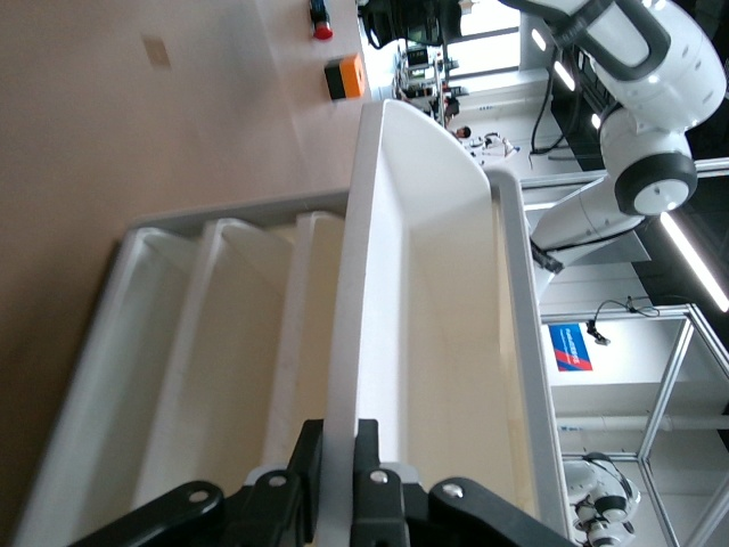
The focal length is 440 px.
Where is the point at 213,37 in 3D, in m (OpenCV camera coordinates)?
(-0.171, -0.268, 0.486)

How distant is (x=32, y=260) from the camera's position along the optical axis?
0.26 metres

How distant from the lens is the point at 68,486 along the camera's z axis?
9.92 inches

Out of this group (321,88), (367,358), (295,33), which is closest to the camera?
(367,358)

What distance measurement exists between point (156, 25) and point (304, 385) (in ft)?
1.16

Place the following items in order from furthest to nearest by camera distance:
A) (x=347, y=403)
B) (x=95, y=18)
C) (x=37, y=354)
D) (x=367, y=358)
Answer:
1. (x=95, y=18)
2. (x=37, y=354)
3. (x=367, y=358)
4. (x=347, y=403)

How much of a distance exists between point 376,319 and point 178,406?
0.422 feet

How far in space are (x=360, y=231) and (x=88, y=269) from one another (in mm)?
222

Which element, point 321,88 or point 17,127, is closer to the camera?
point 17,127

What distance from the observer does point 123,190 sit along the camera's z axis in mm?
337

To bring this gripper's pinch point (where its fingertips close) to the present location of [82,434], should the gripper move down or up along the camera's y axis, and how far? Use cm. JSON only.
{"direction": "down", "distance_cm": 3.2}

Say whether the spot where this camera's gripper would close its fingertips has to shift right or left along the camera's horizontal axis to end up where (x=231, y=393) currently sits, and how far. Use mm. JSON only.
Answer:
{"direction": "left", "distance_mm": 77}

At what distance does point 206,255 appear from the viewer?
292mm

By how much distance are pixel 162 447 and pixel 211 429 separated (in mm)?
33

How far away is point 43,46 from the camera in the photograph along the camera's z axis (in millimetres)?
280

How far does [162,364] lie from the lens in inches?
11.68

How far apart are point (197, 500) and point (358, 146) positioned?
0.16 metres

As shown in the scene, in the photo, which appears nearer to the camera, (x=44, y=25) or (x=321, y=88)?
(x=44, y=25)

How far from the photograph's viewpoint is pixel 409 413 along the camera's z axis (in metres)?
0.26

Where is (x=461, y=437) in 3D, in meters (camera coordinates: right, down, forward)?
(0.061, 0.104, 0.288)

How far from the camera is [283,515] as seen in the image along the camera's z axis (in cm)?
9.9

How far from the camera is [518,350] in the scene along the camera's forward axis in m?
0.22

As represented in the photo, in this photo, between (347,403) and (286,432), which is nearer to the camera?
(347,403)

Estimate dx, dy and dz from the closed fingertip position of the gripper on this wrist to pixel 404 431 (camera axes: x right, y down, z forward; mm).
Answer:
(31, 24, 84)

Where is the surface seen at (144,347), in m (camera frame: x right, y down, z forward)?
(-0.153, 0.047, 0.299)

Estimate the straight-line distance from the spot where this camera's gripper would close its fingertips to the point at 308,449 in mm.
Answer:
29

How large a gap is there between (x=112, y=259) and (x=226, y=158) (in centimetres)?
21.2
